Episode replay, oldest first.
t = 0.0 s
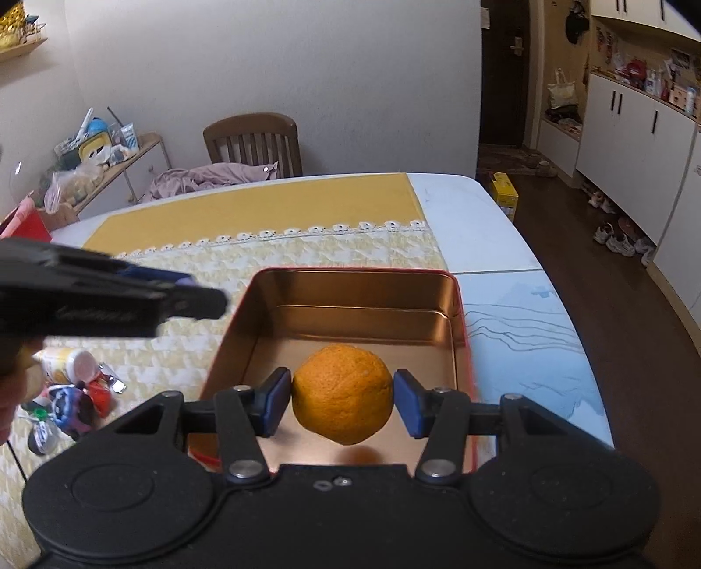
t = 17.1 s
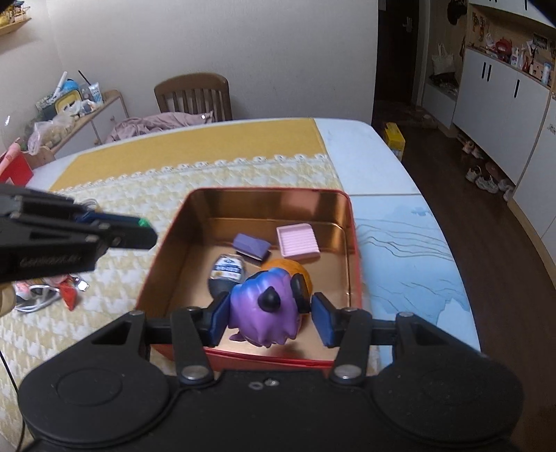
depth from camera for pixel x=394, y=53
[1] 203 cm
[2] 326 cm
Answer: [1]
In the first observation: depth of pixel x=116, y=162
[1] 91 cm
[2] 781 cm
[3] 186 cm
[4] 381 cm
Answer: [1]
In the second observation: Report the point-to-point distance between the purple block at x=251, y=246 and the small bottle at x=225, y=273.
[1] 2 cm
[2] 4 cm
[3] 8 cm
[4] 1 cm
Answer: [2]
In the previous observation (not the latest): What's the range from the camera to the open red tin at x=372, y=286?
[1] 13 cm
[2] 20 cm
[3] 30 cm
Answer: [3]
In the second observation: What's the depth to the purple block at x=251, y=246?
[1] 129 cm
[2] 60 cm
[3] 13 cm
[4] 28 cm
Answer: [4]
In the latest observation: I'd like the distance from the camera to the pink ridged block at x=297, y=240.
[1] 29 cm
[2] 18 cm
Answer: [1]
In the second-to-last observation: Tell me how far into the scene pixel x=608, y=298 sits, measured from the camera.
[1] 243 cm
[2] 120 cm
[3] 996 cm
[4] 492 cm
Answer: [2]
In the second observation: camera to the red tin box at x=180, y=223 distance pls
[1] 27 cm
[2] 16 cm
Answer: [1]
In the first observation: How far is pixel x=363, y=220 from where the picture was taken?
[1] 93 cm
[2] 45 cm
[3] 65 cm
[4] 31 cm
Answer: [2]
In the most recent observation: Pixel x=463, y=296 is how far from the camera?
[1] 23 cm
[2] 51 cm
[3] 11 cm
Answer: [1]
